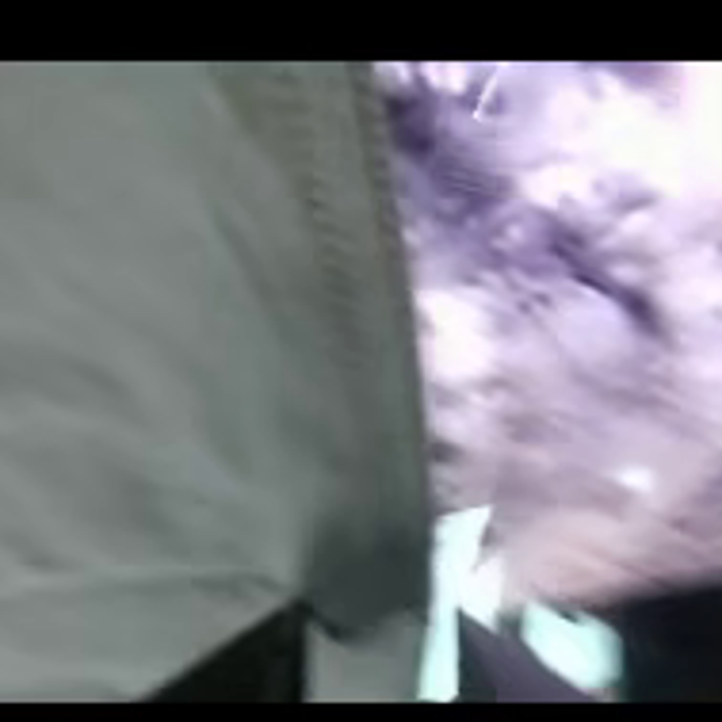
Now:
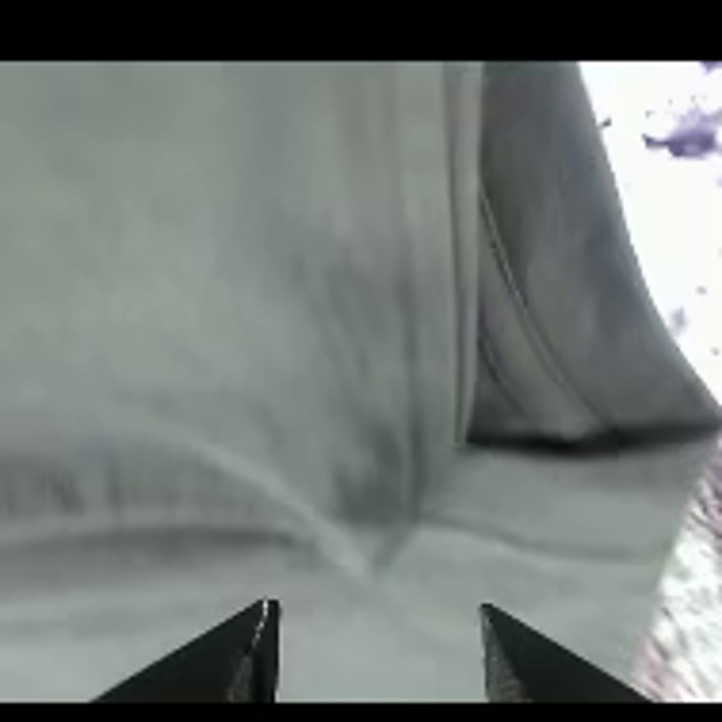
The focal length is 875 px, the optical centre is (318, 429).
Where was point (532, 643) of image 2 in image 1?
on the gripper
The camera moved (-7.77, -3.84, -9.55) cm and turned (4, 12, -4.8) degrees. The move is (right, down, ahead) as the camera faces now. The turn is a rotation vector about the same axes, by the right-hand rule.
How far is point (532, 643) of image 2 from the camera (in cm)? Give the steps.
Match in image 1: it moves with the camera, so can't triangulate
Depth by eye ≈ 16.6 cm
